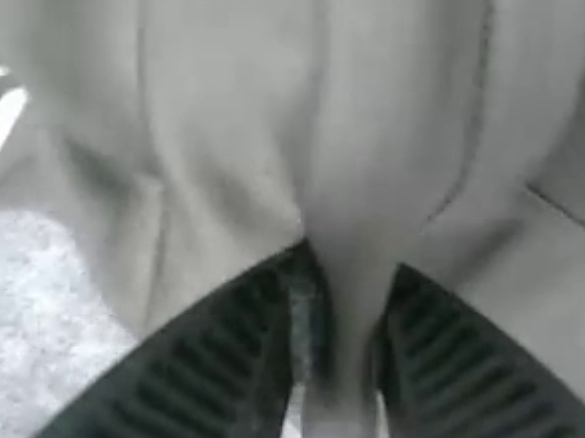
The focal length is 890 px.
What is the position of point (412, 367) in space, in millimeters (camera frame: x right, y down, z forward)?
(14, 18, 109)

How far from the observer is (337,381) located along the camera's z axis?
0.14 m

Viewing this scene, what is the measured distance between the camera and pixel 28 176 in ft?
0.54

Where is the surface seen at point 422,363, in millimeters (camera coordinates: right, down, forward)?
(16, 17, 109)

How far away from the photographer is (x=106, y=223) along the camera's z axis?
0.535 feet

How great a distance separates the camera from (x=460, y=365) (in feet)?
0.35

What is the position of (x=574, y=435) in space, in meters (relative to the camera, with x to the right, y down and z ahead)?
(0.029, 0.022, 0.093)

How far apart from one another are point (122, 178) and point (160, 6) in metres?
0.03

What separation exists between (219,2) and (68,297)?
0.267 ft

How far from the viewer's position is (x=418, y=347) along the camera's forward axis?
11.2 cm

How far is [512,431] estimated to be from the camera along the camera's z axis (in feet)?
0.31

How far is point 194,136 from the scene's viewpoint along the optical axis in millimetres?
148

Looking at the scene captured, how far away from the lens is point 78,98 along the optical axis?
0.15 m

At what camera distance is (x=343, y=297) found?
132 mm
